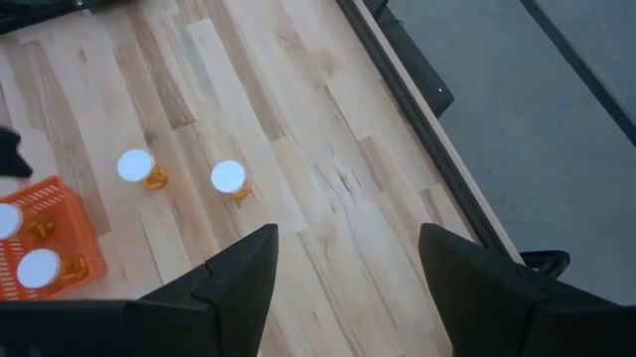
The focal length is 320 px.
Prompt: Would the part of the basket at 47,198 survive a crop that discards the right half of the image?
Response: yes

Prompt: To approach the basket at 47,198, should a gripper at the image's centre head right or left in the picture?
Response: left

